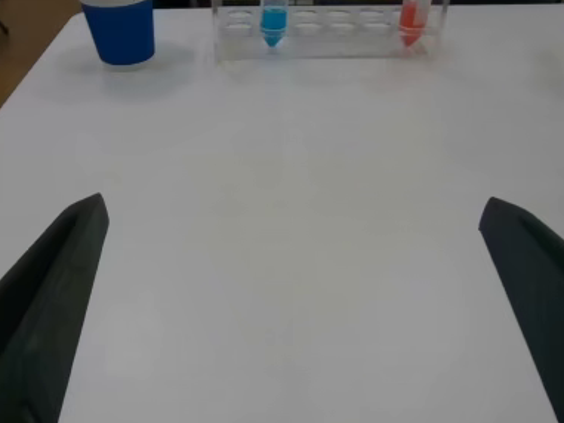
<question>Distance between the paper cup at [119, 9] and the orange-red tube at [416, 2] please</question>
<answer>29.5 centimeters</answer>
<question>How far do you reckon the blue tube at [273, 2] is from pixel [132, 123]?</question>
<answer>19.4 centimeters</answer>
<question>What's the camera depth reading for the paper cup at [119, 9]?</question>
<answer>44.7 centimeters</answer>
<question>Depth of the blue tube at [273, 2] from the viewer?</question>
<answer>49.0 centimeters</answer>
<question>Seen from the camera, which is farther off, pixel [301, 299] or the orange-red tube at [416, 2]?</question>
<answer>the orange-red tube at [416, 2]</answer>
<question>Pixel [22, 89] — depth?</question>
<answer>46.2 centimeters</answer>
<question>How far would I have to move to get from pixel [22, 89] to pixel [218, 293] in a straight line?</question>
<answer>32.9 centimeters</answer>
